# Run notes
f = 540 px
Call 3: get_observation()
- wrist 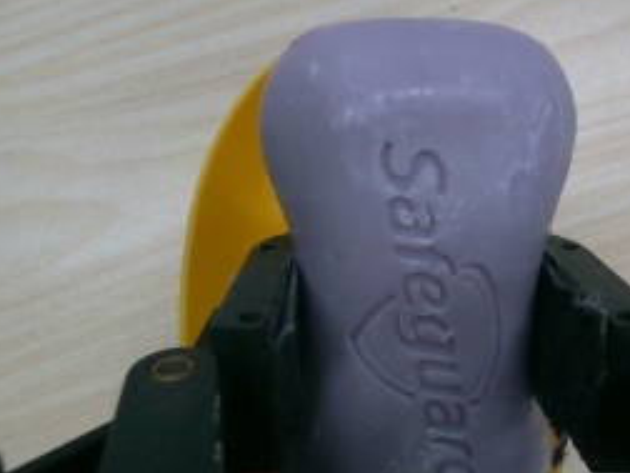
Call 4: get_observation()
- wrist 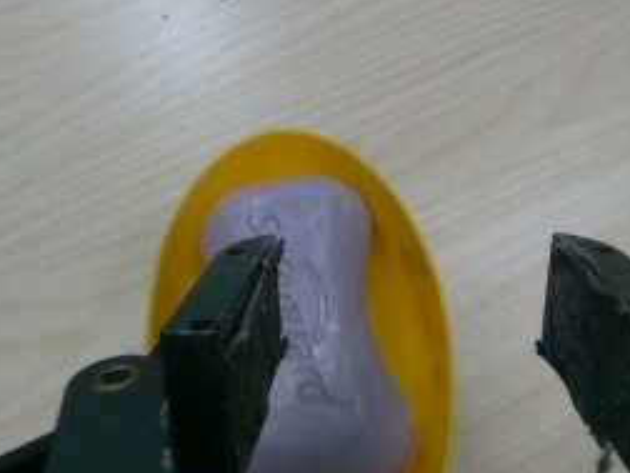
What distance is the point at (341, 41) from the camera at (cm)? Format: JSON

{"answer_cm": 26.0}

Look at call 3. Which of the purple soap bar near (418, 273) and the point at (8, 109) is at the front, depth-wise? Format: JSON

{"answer": "purple soap bar near (418, 273)"}

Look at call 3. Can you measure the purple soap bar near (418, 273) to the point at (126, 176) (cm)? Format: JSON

{"answer_cm": 15.0}

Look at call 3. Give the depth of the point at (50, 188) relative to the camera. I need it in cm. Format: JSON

{"answer_cm": 19.6}

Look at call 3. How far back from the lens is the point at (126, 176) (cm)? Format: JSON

{"answer_cm": 19.5}

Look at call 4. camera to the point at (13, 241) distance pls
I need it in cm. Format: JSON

{"answer_cm": 23.8}

